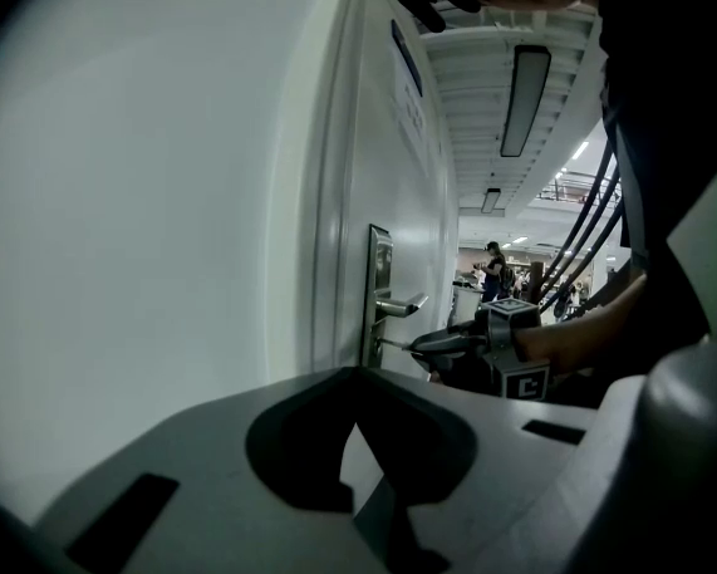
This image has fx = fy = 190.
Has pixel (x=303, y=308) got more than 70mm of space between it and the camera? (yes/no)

Yes

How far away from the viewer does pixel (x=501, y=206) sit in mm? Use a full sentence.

Along the camera's viewing axis, pixel (x=501, y=206) is 3245mm out.

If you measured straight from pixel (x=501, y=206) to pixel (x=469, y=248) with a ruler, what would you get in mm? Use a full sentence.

A string stretched from pixel (x=501, y=206) to pixel (x=469, y=248) would measure 2080mm.

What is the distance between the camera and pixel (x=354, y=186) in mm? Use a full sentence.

The camera sees pixel (x=354, y=186) at a depth of 223mm.

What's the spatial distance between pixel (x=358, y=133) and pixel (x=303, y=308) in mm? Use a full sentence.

The actual distance between pixel (x=358, y=133) and pixel (x=303, y=308) is close to 240mm.

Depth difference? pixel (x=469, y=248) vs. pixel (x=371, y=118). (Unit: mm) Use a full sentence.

The additional distance from the camera to pixel (x=469, y=248), beyond pixel (x=371, y=118), is 5003mm.

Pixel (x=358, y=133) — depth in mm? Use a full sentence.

Measured from the camera, pixel (x=358, y=133) is 213mm away.

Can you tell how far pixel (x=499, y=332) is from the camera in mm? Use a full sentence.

The distance between the lens and pixel (x=499, y=332) is 211mm.

